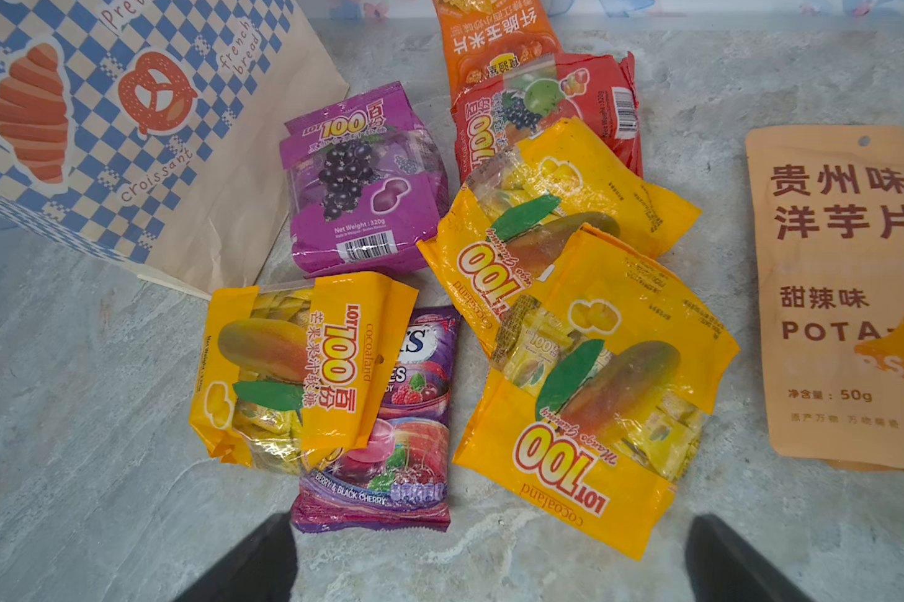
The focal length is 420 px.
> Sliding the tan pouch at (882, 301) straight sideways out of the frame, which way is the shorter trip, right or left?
right
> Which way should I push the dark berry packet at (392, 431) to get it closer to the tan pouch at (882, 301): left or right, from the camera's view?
right
